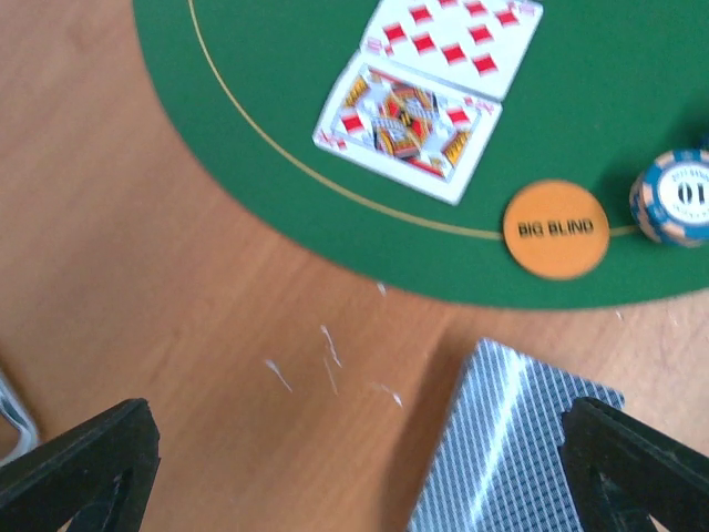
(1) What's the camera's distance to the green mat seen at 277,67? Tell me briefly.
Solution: Somewhere near 24.7 cm.
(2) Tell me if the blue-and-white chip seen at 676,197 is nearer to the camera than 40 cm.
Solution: Yes
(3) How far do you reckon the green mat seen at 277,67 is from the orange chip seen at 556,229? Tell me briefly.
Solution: roughly 17.6 cm
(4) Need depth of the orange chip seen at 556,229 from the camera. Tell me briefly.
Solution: Looks like 20.8 cm.
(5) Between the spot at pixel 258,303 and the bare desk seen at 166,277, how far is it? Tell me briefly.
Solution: 5.4 cm or so.
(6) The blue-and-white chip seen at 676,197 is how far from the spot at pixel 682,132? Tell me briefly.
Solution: They're about 5.4 cm apart.
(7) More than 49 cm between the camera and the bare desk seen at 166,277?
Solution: No
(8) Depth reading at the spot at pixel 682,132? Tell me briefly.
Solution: About 21.4 cm from the camera.
